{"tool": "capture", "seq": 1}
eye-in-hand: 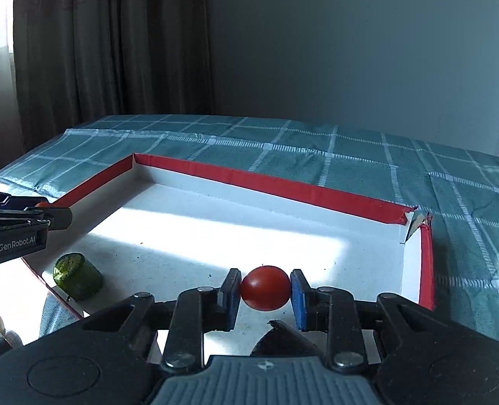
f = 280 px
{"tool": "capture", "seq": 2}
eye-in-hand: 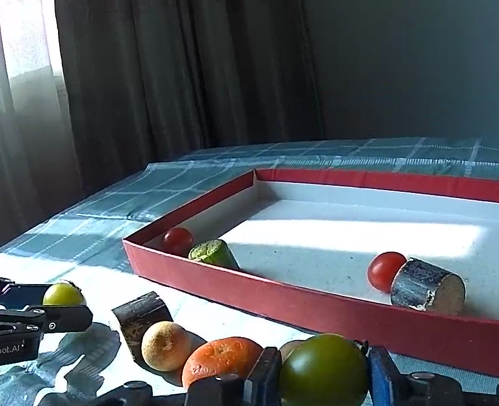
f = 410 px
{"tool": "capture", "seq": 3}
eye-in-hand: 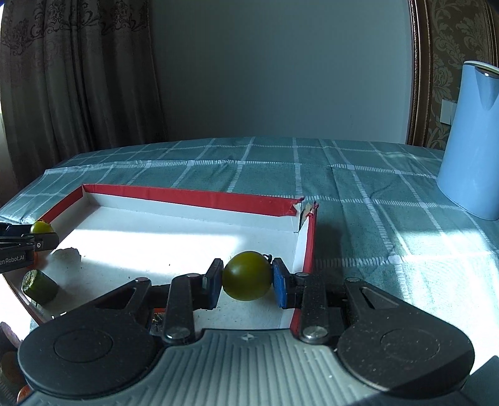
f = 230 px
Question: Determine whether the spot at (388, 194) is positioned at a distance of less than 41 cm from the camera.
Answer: Yes.

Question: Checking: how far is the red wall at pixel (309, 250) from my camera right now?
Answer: Approximately 16.5 cm.

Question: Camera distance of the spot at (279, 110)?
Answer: Approximately 95.2 cm.

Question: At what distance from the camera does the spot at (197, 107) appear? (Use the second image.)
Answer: Approximately 116.4 cm.

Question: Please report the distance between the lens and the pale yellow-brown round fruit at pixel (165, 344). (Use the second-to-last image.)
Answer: Approximately 22.4 cm.

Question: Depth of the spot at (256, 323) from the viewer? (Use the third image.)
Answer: Approximately 14.9 cm.

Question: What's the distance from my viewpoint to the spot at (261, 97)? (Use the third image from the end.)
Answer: Approximately 115.8 cm.

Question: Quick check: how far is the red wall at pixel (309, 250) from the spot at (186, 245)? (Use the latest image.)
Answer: Approximately 11.9 cm.

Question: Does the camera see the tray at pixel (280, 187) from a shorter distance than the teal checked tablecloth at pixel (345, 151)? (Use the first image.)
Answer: Yes.

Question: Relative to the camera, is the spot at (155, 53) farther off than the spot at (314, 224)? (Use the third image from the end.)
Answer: Yes.

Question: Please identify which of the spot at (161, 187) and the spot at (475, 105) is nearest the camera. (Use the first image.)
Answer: The spot at (161, 187).

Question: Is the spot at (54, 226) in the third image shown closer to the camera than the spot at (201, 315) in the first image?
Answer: No.

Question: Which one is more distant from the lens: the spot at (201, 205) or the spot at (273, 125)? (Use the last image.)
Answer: The spot at (273, 125).

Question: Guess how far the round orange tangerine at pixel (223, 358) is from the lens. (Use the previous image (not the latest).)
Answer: Approximately 18.3 cm.

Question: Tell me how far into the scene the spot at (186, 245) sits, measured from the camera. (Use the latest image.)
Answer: Approximately 22.1 cm.

